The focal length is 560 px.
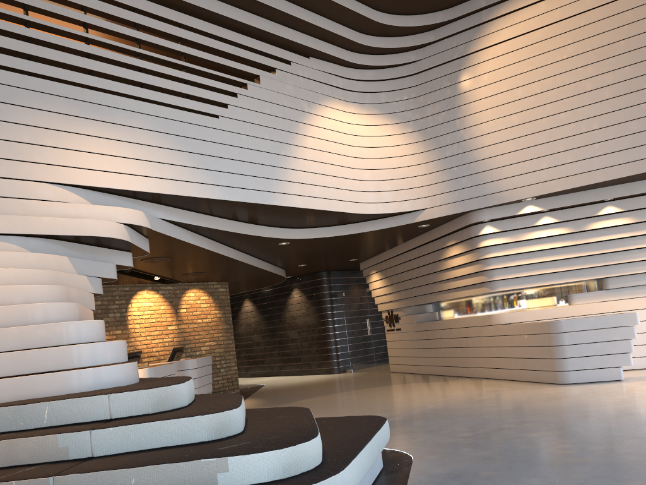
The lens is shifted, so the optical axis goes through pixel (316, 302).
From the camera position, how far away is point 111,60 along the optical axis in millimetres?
6049

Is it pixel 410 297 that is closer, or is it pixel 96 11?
pixel 96 11

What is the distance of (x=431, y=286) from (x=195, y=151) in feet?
18.7

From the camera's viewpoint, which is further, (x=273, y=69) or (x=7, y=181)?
(x=273, y=69)

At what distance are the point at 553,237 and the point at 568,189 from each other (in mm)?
912

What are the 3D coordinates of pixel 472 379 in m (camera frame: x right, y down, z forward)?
(2.74, 1.34, 9.75)

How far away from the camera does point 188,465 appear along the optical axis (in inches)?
115

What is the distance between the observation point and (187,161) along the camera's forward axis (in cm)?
653

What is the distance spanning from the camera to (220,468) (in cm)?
293

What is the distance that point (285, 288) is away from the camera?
1553 cm

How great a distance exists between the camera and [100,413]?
3.52 meters

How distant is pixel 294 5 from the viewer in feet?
24.7

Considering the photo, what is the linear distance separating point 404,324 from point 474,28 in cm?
600

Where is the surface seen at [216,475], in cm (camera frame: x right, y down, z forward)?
(-53, 91, 292)

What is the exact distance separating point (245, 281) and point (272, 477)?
10.4 metres

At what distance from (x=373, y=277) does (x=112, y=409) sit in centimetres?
1006

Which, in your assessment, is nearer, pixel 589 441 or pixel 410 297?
pixel 589 441

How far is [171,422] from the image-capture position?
3.33 metres

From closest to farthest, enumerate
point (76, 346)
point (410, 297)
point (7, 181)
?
point (76, 346) → point (7, 181) → point (410, 297)

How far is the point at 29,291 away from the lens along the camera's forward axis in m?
4.52

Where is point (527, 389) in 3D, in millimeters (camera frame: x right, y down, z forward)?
(2933, 1210, 7726)

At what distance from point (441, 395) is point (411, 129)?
13.9 feet

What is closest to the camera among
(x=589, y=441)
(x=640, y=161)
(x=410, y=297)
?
(x=589, y=441)
